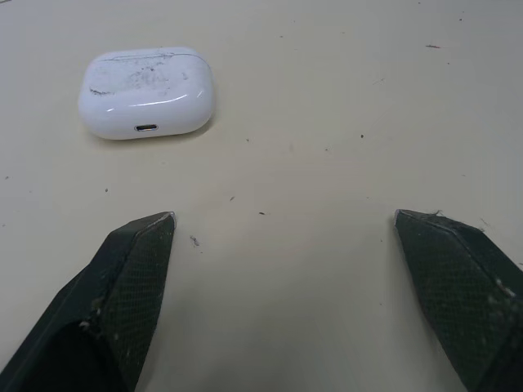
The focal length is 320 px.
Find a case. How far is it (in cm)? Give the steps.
Pixel: (147, 91)
Endpoints: (78, 99), (213, 87)
Size in pixels = √((213 - 78)² + (99 - 87)²) = 136 px
Physical size ≈ 4.7 cm
Depth = focal length × physical size / size in pixels = 320 × 4.7 / 136 = 11.1 cm
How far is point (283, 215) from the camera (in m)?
0.107
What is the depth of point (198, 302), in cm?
9.2
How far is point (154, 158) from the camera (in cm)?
12.1
